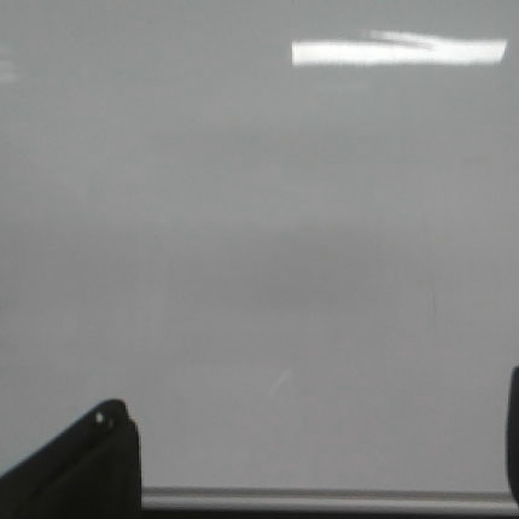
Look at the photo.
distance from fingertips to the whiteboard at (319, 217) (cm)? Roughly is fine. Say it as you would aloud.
Twenty-seven centimetres.
